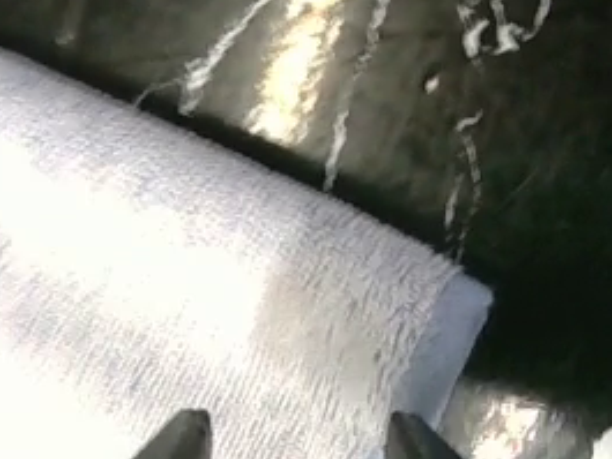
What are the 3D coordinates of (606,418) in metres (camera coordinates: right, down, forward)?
(0.051, 0.032, 0.151)

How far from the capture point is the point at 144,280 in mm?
173

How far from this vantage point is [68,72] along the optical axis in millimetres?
177

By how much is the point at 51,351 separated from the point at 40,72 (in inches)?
2.21

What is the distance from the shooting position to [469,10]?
14.3 centimetres

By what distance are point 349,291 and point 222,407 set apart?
0.037 metres

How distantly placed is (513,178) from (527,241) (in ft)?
0.035

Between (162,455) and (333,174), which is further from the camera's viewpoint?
(333,174)

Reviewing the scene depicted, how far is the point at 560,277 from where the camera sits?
0.148m

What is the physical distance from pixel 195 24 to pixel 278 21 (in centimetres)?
1.6

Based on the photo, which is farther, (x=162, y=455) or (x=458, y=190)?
(x=458, y=190)

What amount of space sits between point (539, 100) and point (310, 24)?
0.131ft

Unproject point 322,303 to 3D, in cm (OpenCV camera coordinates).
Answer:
(0.3, 1.3, 15.9)

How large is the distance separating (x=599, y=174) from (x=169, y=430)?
0.077m

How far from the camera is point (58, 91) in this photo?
175mm

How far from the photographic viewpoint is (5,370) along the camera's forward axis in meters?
0.193

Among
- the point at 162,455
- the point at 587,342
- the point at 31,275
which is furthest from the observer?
the point at 31,275

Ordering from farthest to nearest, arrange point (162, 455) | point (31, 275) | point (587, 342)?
point (31, 275)
point (587, 342)
point (162, 455)

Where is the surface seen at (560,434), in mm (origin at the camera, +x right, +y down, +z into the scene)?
(44, 36, 155)

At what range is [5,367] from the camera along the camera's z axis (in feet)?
0.632

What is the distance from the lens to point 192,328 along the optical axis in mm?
171

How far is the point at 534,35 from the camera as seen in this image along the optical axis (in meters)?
0.140
